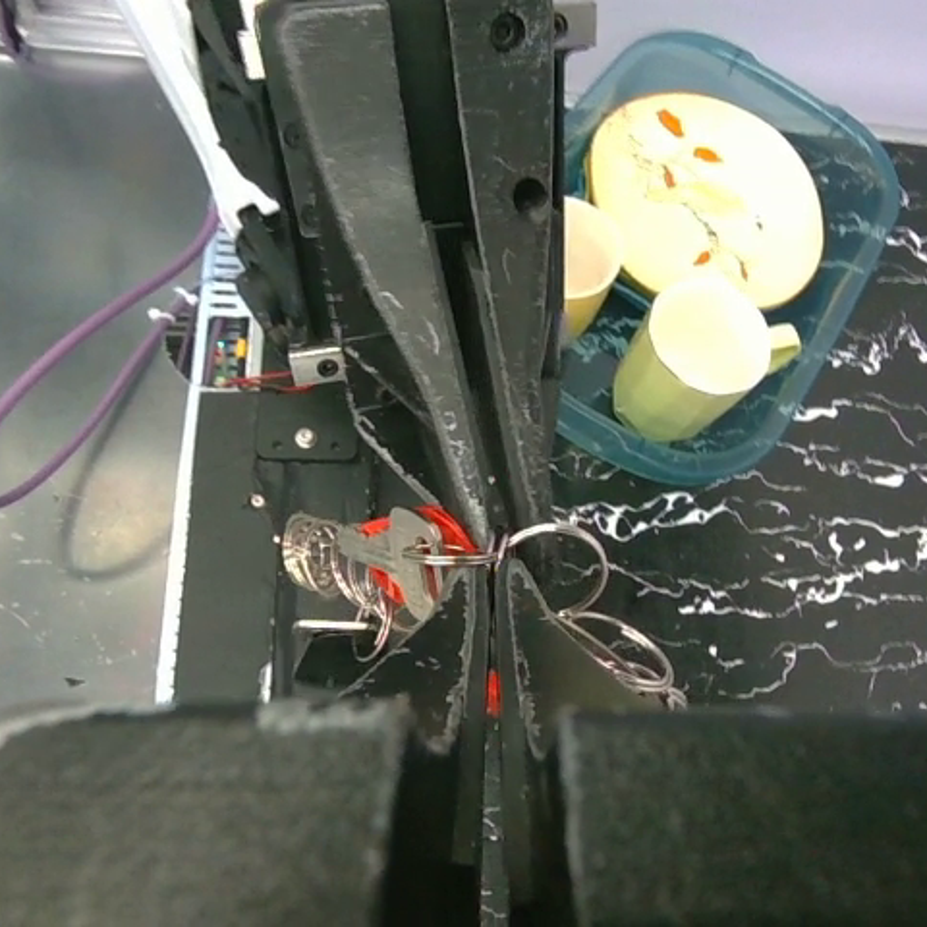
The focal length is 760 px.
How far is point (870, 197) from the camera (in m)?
0.593
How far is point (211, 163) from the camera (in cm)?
40.5
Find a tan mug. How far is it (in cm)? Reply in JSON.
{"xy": [705, 346], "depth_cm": 47.2}
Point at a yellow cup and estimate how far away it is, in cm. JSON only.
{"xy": [593, 236], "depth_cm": 49.9}
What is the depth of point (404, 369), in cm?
18.7
